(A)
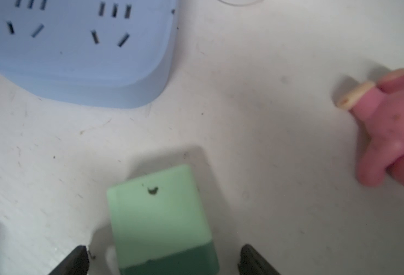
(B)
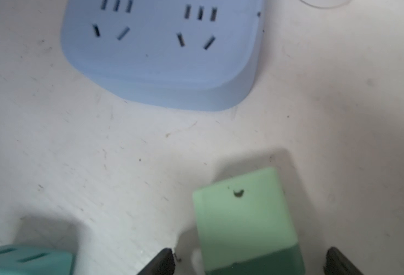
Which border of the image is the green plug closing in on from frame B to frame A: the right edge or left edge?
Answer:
left edge
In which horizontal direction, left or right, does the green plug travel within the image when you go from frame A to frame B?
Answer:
right
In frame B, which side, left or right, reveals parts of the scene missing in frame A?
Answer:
left
